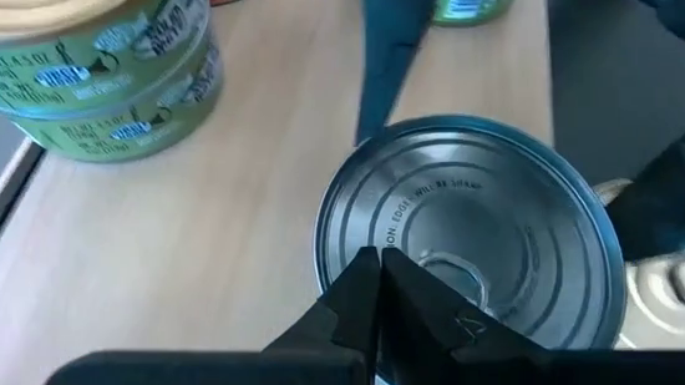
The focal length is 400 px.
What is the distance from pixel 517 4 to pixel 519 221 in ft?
0.53

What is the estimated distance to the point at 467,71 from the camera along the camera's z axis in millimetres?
206

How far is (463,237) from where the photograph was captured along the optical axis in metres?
0.12

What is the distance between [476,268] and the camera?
118 millimetres

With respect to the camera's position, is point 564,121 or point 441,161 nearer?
point 441,161

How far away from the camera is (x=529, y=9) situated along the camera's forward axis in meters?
0.23

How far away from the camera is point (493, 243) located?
12.1 cm

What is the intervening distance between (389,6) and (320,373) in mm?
94

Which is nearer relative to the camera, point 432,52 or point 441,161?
point 441,161

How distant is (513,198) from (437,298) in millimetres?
63

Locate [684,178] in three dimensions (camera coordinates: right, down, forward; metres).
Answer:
(0.098, -0.004, 0.114)

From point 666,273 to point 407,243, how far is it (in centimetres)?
9.6

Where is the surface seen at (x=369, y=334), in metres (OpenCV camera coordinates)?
(0.004, 0.022, 0.062)

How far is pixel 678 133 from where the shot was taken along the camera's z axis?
199 mm

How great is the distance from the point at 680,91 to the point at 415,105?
0.14 m

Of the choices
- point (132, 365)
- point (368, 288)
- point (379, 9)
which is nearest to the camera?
point (132, 365)

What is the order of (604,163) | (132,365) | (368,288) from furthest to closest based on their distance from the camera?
(604,163)
(368,288)
(132,365)

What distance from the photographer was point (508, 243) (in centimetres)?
12.1

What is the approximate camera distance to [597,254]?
0.12m

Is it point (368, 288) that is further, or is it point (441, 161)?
point (441, 161)

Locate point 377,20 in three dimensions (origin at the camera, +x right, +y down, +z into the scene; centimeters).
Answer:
(0.9, -4.5, 10.6)

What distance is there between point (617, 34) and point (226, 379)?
0.27 metres

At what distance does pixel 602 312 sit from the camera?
4.37 inches
